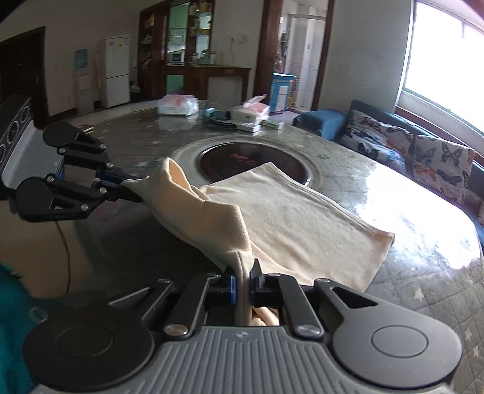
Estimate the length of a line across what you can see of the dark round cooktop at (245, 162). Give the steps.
Actual size: about 23.3 cm
Edges: (199, 161), (302, 164)
Apparent size = sqrt((302 - 199)^2 + (164 - 161)^2) = 103 px
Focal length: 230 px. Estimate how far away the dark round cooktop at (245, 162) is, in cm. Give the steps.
Depth = focal length * actual size / apparent size = 230 * 23.3 / 103 = 52.0 cm
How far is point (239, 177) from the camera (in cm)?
40.7
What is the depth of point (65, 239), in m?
0.247
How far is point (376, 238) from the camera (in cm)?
31.0
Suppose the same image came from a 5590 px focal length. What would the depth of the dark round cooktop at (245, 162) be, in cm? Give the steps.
Depth = focal length * actual size / apparent size = 5590 * 23.3 / 103 = 1264.5 cm
